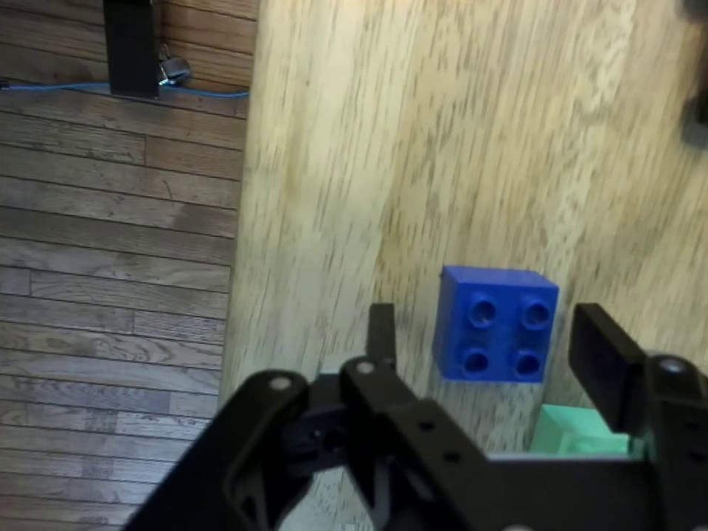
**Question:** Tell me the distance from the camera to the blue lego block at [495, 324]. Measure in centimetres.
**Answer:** 15.9

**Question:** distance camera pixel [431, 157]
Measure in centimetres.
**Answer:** 16.7

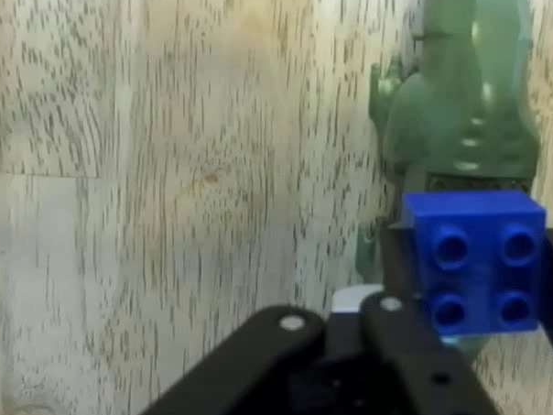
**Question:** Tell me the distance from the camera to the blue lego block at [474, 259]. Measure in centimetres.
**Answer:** 15.7

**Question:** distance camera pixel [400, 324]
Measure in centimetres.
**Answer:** 11.7

